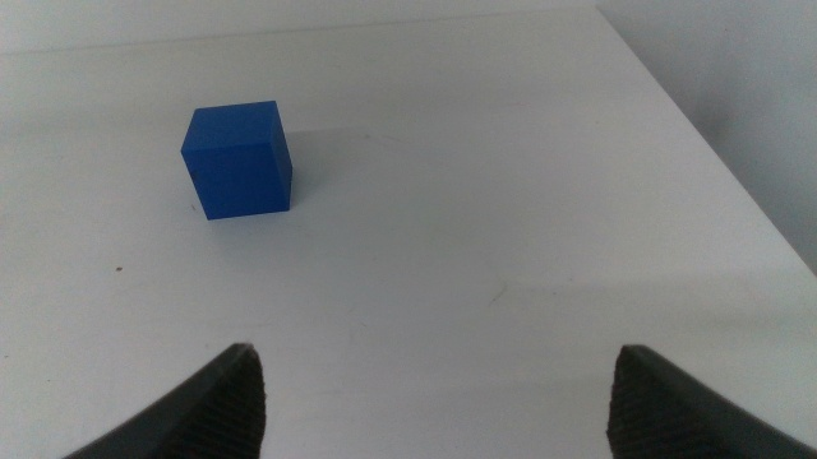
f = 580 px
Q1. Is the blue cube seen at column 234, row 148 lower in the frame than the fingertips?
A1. No.

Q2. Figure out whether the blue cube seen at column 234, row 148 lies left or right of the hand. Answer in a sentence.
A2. To bring the tool in line with the blue cube seen at column 234, row 148, nudge it left.

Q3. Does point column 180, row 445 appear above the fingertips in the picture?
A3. No.

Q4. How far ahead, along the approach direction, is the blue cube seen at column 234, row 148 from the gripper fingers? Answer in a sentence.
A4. In the gripper's forward direction, the gap from the tips to the blue cube seen at column 234, row 148 measures 9.1 in.

